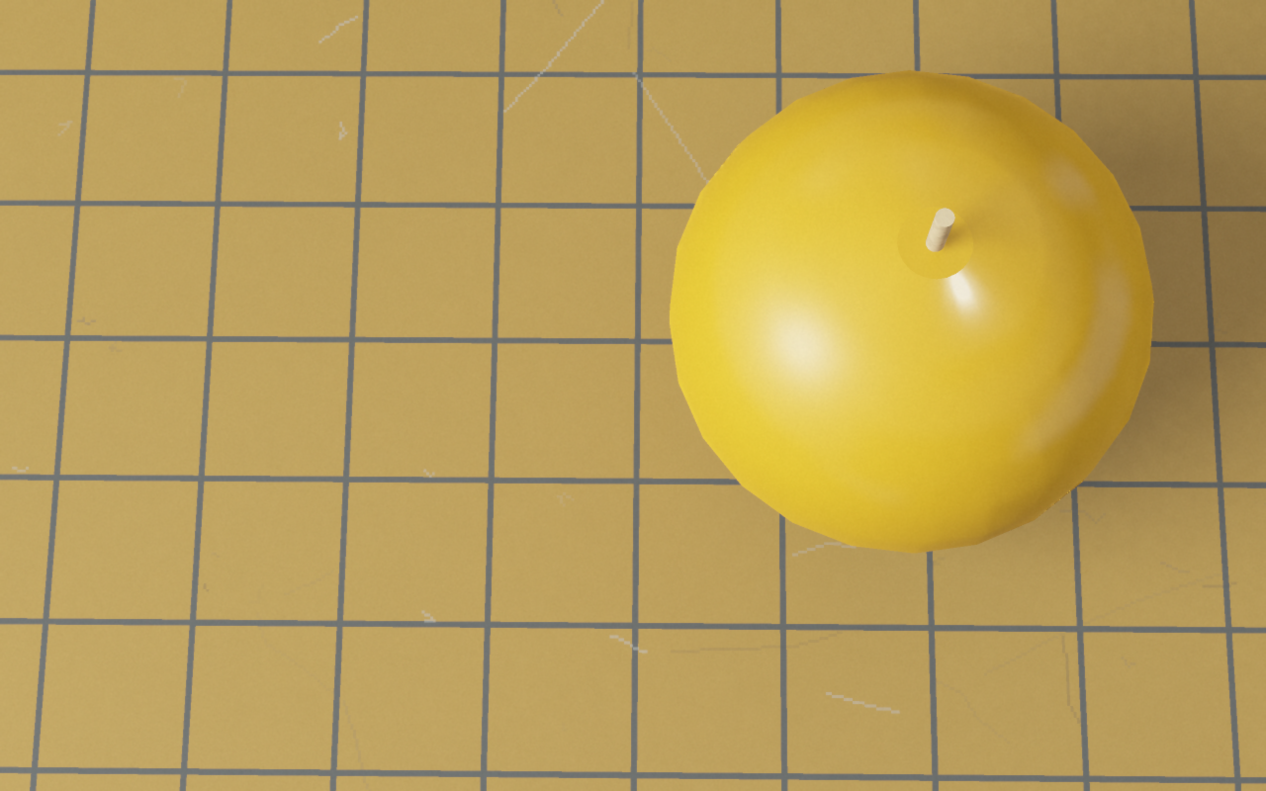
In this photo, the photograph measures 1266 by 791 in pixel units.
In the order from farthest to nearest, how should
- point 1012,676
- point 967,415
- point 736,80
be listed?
point 736,80
point 1012,676
point 967,415

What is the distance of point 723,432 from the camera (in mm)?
309

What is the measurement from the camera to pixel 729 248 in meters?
0.302

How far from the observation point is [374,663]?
0.342 metres

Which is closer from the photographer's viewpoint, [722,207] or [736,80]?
[722,207]

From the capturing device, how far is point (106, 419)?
0.352 m

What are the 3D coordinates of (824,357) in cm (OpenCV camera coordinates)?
(2.5, -0.5, 29.2)

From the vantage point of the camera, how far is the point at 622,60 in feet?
1.202

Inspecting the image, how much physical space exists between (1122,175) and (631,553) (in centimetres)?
10.2

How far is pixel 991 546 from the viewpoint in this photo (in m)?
0.345

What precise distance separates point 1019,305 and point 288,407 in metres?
0.124

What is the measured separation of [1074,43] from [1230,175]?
0.034 meters

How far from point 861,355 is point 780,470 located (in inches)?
0.90

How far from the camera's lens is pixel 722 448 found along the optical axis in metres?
0.313

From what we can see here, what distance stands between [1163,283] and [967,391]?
8.0cm

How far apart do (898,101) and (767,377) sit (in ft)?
0.140

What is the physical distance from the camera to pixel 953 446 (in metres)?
0.293

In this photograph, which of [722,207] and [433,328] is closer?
[722,207]

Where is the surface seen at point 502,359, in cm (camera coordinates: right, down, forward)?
(-2.1, -0.6, 35.4)

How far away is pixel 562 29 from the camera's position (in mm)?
368

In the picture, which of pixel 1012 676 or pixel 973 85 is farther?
pixel 1012 676

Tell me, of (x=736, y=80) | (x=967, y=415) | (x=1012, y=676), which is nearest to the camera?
(x=967, y=415)

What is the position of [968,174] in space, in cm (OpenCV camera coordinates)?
(4.5, -3.0, 29.4)
